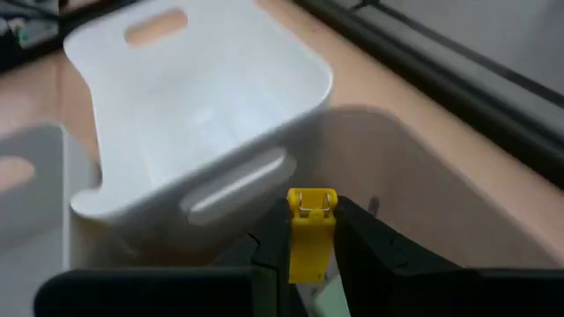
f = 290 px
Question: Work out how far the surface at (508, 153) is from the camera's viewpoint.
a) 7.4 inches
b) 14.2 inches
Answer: a

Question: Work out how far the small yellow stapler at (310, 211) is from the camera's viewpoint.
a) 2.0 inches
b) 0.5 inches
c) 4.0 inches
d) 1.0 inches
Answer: c

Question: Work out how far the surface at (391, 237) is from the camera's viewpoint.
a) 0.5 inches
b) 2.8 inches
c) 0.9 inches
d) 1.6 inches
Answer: b

